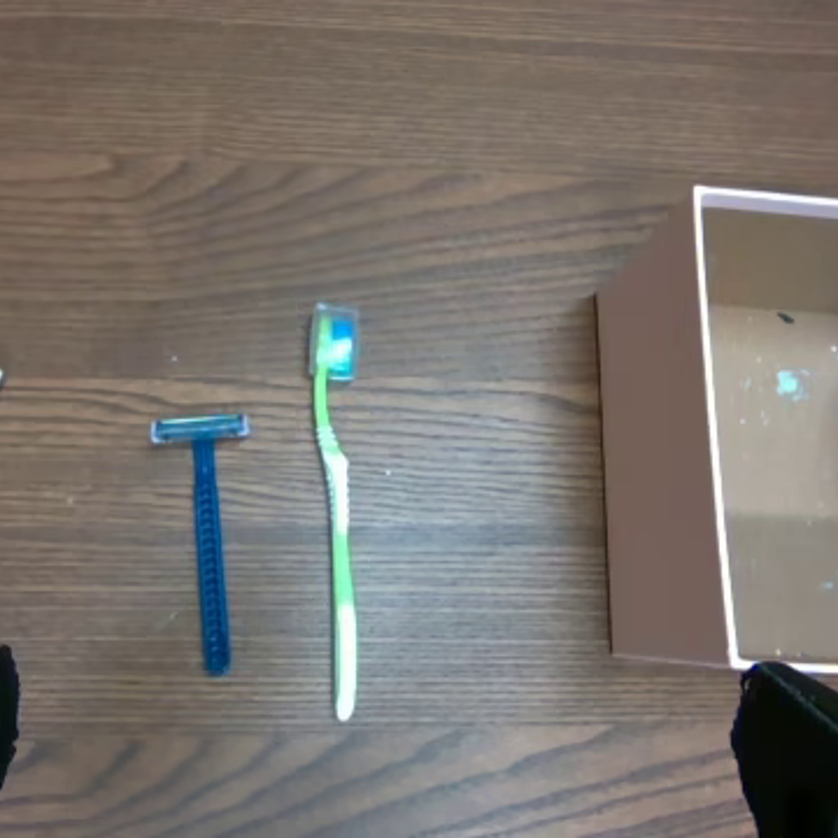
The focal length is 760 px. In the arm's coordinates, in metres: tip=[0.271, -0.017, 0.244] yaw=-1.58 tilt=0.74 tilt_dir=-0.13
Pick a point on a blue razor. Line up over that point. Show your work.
Blue razor: pixel (196, 429)
Spot straight below the gripper: (305, 652)
Gap right in the image ~ -0.053 m
Gap up in the image ~ 0.096 m
Image right, in the arm's axes = (cos(yaw), sin(yaw)) = (cos(-1.58), sin(-1.58)) = (-0.009, -1.000)
Image up, in the arm's axes = (-sin(yaw), cos(yaw)) = (1.000, -0.009)
Move = gap right * image right + gap up * image up = -0.053 * (-0.009, -1.000) + 0.096 * (1.000, -0.009) = (0.096, 0.052) m
Target = tip + move = (0.271, -0.017) + (0.096, 0.052) = (0.367, 0.035) m
Distance to move = sqrt(0.096**2 + 0.052**2) = 0.109 m
Lined up before the move (within 0.02 m)? 0.109 >= 0.02, so no
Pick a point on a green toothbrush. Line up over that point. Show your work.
Green toothbrush: pixel (336, 322)
Spot straight below the gripper: (305, 652)
Gap right in the image ~ 0.010 m
Gap up in the image ~ 0.153 m
Image right, in the arm's axes = (cos(yaw), sin(yaw)) = (cos(-1.58), sin(-1.58)) = (-0.009, -1.000)
Image up, in the arm's axes = (-sin(yaw), cos(yaw)) = (1.000, -0.009)
Move = gap right * image right + gap up * image up = 0.010 * (-0.009, -1.000) + 0.153 * (1.000, -0.009) = (0.153, -0.011) m
Target = tip + move = (0.271, -0.017) + (0.153, -0.011) = (0.424, -0.028) m
Distance to move = sqrt(0.153**2 + (-0.011)**2) = 0.153 m
Lined up before the move (within 0.02 m)? 0.153 >= 0.02, so no
